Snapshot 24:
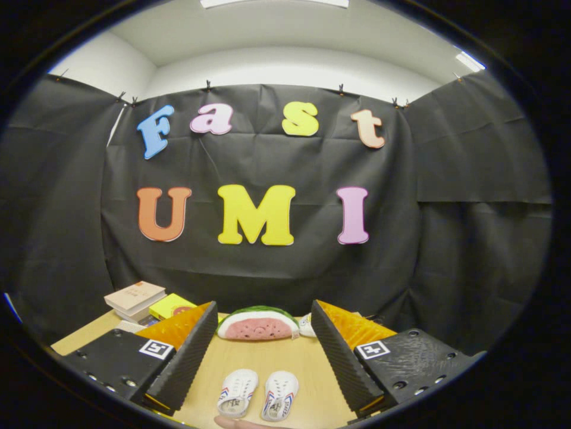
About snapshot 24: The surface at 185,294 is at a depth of 76.2 cm.
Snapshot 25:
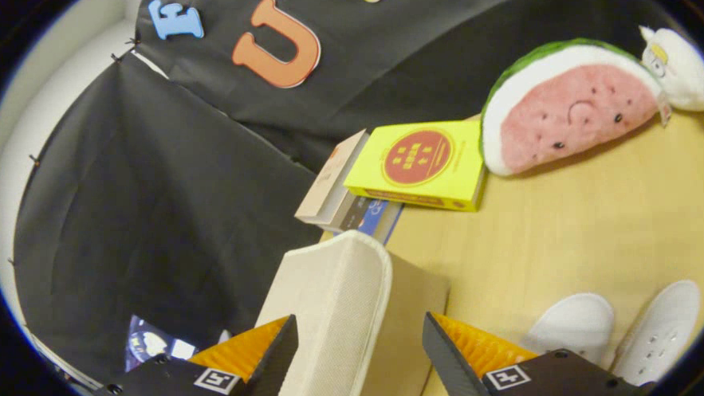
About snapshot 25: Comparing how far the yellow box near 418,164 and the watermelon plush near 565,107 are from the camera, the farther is the yellow box.
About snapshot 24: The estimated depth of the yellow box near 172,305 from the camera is 55.1 cm.
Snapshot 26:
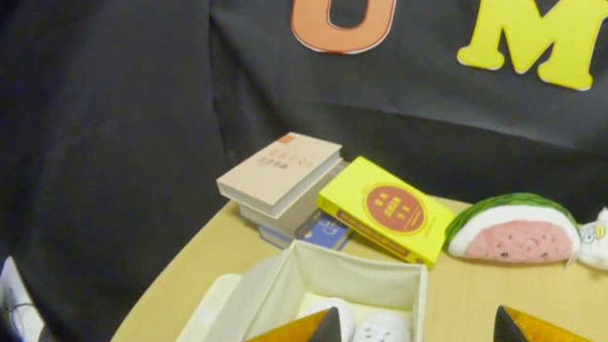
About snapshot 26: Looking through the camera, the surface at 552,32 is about 41.1 cm away.
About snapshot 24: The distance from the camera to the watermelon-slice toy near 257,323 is 53.1 cm.
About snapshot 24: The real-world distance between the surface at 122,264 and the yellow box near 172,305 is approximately 49.6 cm.
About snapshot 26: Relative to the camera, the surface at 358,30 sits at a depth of 63.5 cm.
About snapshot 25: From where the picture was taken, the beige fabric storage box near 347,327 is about 18.4 cm away.
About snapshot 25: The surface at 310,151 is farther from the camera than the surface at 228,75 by 22.5 cm.
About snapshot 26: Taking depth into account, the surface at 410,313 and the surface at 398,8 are 65.3 cm apart.
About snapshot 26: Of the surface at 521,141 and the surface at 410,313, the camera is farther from the surface at 521,141.
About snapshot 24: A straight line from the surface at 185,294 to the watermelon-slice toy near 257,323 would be 46.1 cm long.
